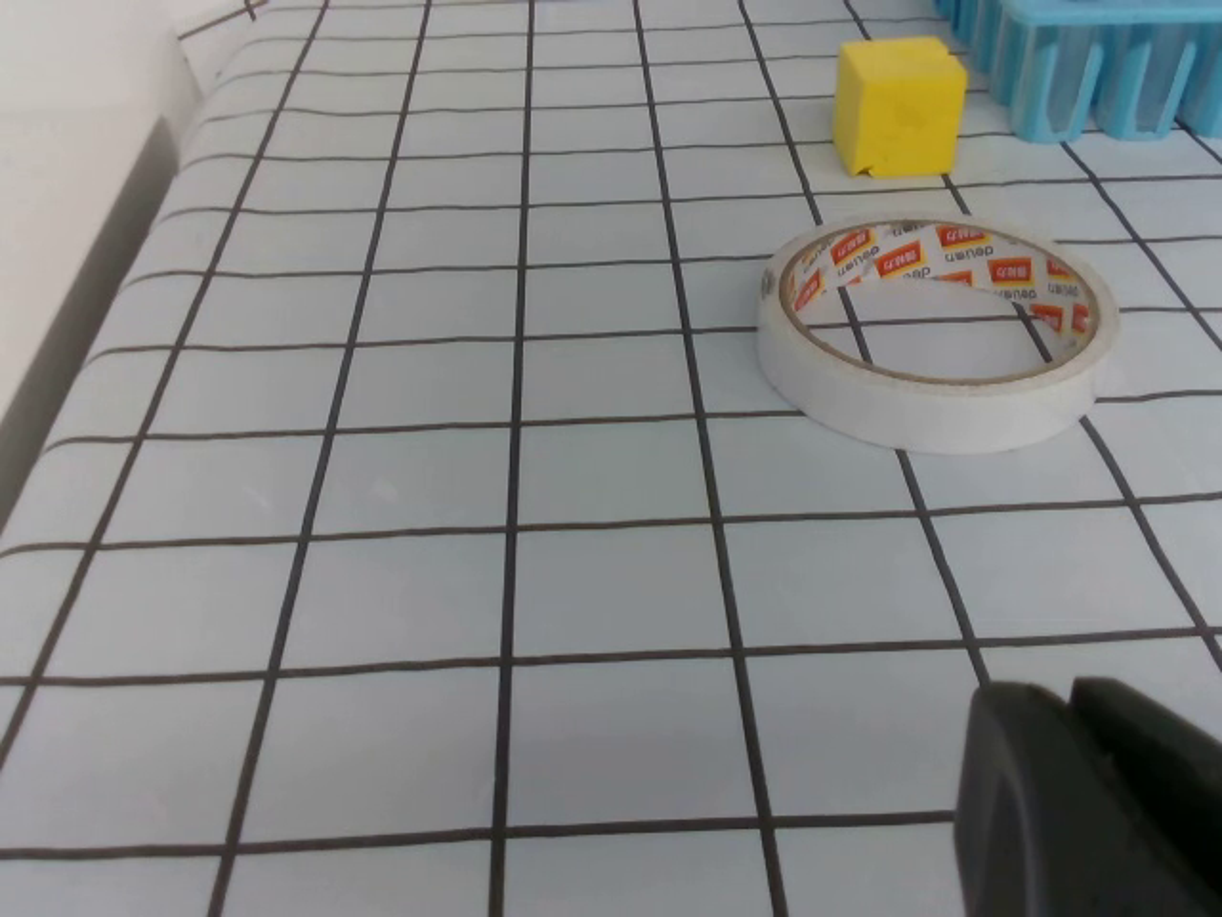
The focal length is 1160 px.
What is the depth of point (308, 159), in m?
0.444
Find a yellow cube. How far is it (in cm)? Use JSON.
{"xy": [902, 86], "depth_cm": 39.9}
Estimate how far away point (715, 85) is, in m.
0.495
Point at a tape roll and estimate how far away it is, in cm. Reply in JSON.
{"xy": [881, 405], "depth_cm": 29.6}
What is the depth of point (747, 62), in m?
0.513
